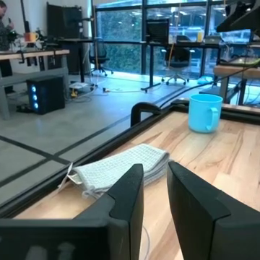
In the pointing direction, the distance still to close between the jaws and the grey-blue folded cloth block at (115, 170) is 28 centimeters.
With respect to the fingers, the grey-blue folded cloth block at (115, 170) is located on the left.
